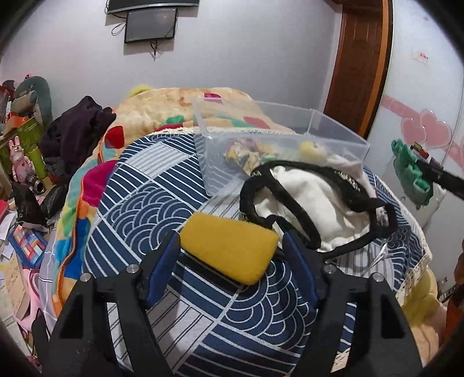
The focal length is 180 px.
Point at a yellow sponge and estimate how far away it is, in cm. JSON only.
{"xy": [240, 249], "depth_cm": 10.9}
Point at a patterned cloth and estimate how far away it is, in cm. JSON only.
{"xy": [213, 325], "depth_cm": 9.0}
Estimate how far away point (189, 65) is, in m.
1.20
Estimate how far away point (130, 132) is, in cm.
51.3
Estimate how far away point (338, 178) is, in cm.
14.0
